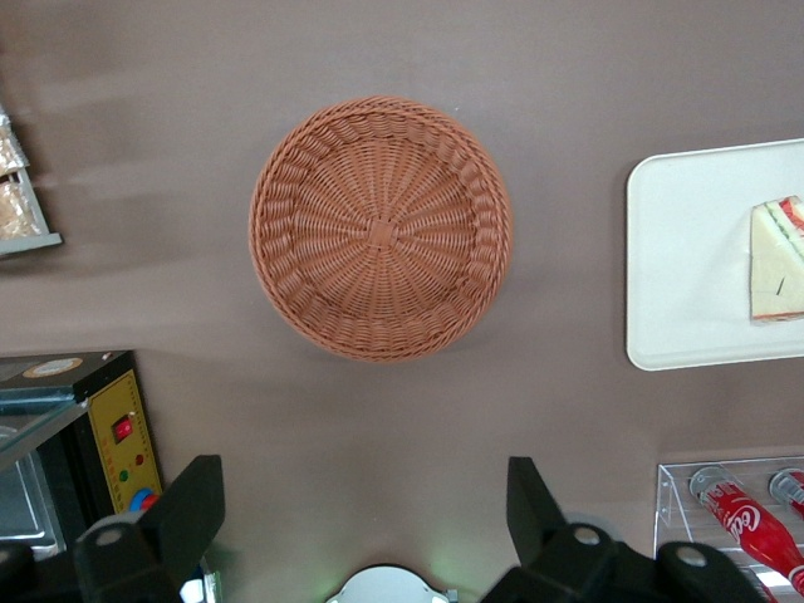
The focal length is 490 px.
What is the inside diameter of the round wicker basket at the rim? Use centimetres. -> 27.4
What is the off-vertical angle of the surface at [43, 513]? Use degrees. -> 72
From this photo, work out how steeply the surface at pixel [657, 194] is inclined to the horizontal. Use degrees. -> 1
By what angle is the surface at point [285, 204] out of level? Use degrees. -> 54
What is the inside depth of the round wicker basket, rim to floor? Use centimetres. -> 4.5
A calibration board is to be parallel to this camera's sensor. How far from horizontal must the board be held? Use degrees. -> 14
